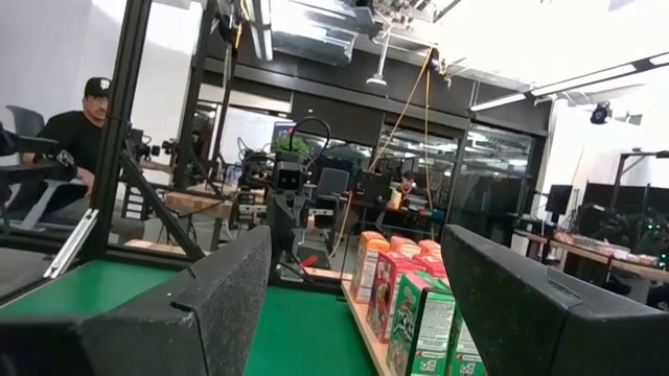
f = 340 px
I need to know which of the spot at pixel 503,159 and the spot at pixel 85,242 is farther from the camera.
The spot at pixel 503,159.
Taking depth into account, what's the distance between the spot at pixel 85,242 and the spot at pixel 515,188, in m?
~5.00 metres.
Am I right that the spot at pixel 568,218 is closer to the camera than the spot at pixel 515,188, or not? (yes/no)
Yes.
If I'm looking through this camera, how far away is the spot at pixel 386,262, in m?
~0.55 metres.
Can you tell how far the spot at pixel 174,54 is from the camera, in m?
~3.46 metres.
